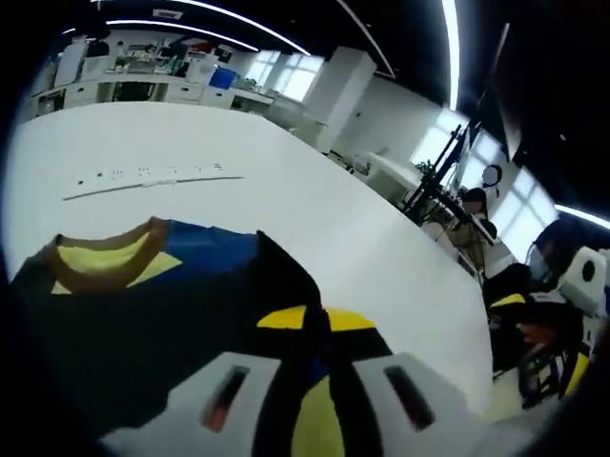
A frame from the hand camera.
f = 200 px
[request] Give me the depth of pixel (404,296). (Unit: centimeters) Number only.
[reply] 25.4
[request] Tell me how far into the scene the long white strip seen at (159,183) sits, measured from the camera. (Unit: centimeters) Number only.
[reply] 20.2
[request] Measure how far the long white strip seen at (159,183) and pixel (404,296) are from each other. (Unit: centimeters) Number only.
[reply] 37.2
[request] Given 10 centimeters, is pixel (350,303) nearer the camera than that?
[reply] No
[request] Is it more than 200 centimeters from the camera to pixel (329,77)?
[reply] Yes
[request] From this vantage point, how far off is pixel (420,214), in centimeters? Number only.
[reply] 75.2
